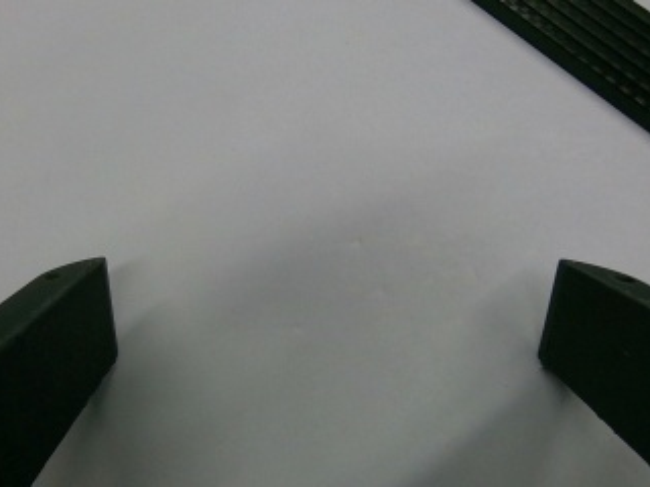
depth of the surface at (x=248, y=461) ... 87 millimeters
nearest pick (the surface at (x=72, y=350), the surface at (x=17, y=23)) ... the surface at (x=72, y=350)
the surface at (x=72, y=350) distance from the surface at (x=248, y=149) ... 71 millimeters
